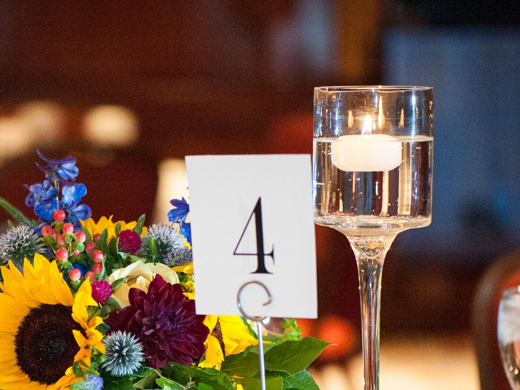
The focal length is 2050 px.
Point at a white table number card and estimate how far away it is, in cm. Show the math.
Position in the image: (253, 234)
Edges: (240, 155), (266, 315)
Span in pixels = sqrt((266 - 240)^2 + (315 - 155)^2) = 162 px
True span: about 12.7 cm
Depth = focal length * true span / span in pixels = 2050 * 12.7 / 162 = 160.7 cm
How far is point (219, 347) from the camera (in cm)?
168.3
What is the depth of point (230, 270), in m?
1.616
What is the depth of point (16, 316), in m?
1.667
